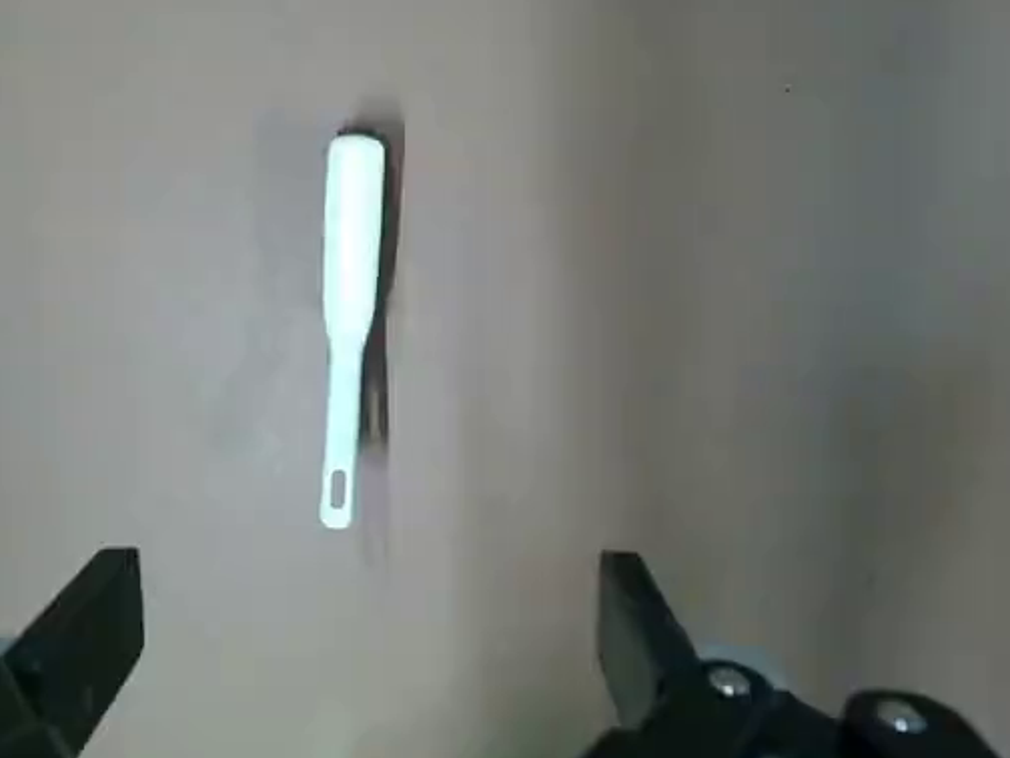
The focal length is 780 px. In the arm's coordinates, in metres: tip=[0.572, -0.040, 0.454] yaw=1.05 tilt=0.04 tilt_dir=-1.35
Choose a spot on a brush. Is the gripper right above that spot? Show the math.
Brush: pixel (351, 303)
Spot straight below the gripper: (434, 286)
Gap right in the image ~ -0.058 m
Gap up in the image ~ -0.007 m
Image right, in the arm's axes = (cos(yaw), sin(yaw)) = (cos(1.05), sin(1.05)) = (0.498, 0.867)
Image up, in the arm's axes = (-sin(yaw), cos(yaw)) = (-0.867, 0.498)
Move = gap right * image right + gap up * image up = -0.058 * (0.498, 0.867) + (-0.007) * (-0.867, 0.498) = (-0.023, -0.054) m
New position = tip + move = (0.572, -0.040) + (-0.023, -0.054) = (0.549, -0.094) m
Distance to move = sqrt((-0.023)**2 + (-0.054)**2) = 0.059 m
Lined up (within 0.02 m)? 0.059 >= 0.02, so no
